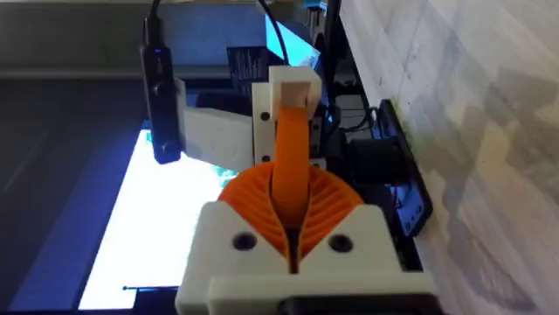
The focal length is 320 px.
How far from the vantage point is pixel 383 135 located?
478 mm

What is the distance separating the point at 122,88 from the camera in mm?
3200

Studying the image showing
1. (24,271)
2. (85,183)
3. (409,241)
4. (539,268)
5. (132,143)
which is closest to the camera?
(539,268)

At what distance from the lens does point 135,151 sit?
271.1 centimetres

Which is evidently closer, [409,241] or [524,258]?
[524,258]

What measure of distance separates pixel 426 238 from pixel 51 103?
360.7 cm

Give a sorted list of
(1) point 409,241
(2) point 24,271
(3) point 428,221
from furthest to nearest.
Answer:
(2) point 24,271 > (1) point 409,241 > (3) point 428,221

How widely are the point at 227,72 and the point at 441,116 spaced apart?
3165 millimetres

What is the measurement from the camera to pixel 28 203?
240.4cm

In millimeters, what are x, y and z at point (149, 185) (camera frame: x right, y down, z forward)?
(-1057, 263, 2530)

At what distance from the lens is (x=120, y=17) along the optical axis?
9.813 feet

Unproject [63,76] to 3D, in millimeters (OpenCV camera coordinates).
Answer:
(-2223, -771, 3221)

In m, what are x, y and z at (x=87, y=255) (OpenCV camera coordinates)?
(-1.335, 0.705, 2.177)

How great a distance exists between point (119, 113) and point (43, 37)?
3.445 feet

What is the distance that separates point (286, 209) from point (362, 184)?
11.97 inches

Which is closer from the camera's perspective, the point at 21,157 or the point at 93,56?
the point at 21,157

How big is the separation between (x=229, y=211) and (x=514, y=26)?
247mm

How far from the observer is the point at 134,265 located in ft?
7.061

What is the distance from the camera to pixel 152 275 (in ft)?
6.963

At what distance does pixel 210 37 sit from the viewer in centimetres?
316.6

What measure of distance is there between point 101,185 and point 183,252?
2.989 ft

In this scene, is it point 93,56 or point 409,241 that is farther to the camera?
point 93,56

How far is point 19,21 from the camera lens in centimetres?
294.8
